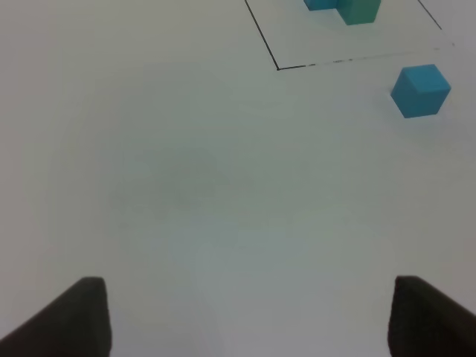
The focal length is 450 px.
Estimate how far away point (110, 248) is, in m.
0.369
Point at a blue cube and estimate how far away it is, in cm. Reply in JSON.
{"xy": [420, 90], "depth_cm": 46.3}
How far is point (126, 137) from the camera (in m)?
0.445
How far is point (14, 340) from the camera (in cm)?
9.3
